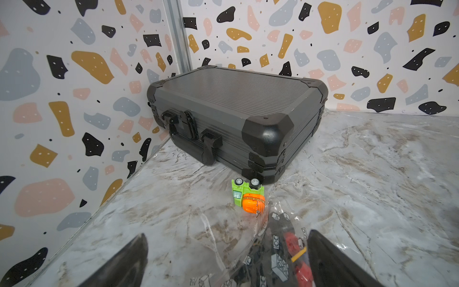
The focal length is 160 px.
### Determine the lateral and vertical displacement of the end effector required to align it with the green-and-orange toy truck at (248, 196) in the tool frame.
right 3.1 cm, then down 5.7 cm

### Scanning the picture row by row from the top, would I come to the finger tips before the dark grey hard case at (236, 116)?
no

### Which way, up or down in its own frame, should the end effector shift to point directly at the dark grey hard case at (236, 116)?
up

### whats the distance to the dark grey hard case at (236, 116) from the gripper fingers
16.2 cm

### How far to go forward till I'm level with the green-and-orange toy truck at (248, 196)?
10.2 cm

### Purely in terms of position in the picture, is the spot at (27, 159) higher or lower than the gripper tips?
higher

